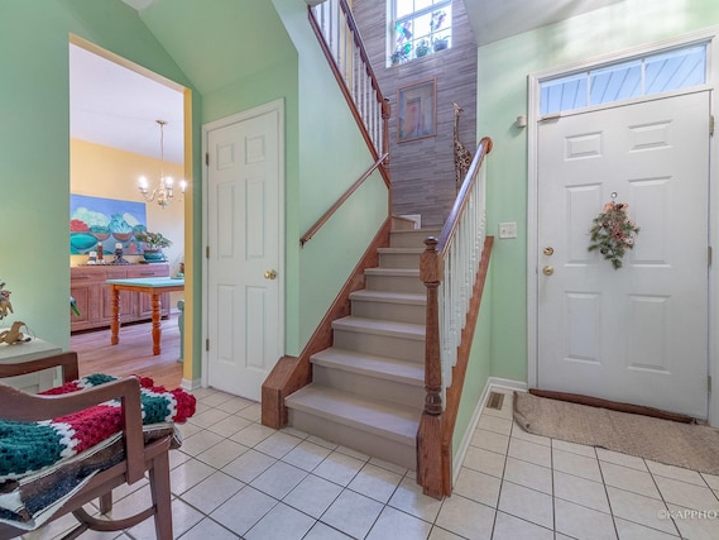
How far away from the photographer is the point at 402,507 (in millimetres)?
1446

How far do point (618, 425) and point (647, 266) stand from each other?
1.04 meters

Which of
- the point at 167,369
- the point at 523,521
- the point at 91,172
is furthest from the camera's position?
the point at 91,172

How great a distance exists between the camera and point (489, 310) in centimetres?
258

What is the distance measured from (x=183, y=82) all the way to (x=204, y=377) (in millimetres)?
2357

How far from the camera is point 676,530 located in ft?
4.34

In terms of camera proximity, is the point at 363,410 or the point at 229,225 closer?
the point at 363,410

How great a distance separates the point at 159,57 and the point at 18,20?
2.60ft

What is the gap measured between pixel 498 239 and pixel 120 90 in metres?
4.13

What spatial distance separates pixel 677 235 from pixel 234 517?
2.95 metres

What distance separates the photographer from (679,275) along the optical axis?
7.03ft

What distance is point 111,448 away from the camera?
0.99 metres

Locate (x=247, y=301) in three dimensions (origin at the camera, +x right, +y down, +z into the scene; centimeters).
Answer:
(-85, 24, 250)

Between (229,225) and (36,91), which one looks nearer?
(36,91)

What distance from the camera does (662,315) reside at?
2.19 meters

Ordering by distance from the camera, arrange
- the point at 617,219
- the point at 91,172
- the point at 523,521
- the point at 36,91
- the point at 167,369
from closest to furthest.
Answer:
the point at 523,521, the point at 36,91, the point at 617,219, the point at 167,369, the point at 91,172

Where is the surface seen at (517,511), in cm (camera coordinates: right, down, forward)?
(67, 103, 142)

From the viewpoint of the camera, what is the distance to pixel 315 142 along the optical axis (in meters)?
2.39

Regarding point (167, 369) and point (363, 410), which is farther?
point (167, 369)

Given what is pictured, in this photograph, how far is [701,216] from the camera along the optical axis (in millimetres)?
2083

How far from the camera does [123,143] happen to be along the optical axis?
5122 millimetres

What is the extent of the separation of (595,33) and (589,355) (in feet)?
7.39

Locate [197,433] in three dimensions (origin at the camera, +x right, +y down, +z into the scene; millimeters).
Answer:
(-999, 1005, 2034)
